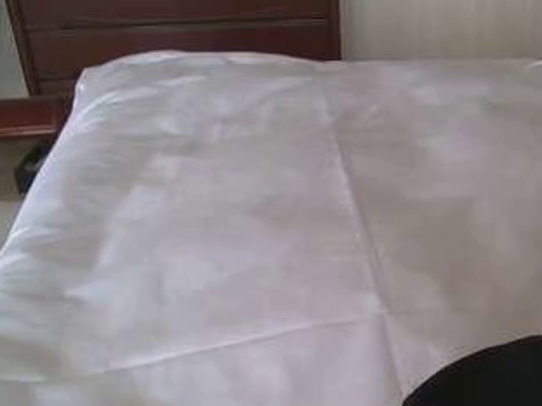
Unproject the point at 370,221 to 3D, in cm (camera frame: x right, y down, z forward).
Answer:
(8.2, 1.5, 55.7)

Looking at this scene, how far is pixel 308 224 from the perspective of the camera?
0.56 m

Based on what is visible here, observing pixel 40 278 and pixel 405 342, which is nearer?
pixel 405 342

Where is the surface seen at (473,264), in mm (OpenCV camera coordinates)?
(149, 45, 490)

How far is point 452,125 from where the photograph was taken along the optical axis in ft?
2.61

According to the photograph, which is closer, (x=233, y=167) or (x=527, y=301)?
(x=527, y=301)

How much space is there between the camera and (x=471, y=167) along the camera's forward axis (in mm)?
670

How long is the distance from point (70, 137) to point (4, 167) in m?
1.98

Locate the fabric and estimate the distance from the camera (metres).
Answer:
(541, 392), 0.305 metres

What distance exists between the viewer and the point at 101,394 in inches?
15.99

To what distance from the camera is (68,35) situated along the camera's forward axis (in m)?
2.61

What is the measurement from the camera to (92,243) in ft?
1.98

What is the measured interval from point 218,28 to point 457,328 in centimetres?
233.4

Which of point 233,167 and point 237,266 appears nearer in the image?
point 237,266

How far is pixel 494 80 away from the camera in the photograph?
990mm

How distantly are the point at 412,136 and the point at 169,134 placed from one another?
289 mm

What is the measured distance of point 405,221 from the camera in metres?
0.56

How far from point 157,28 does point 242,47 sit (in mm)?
306
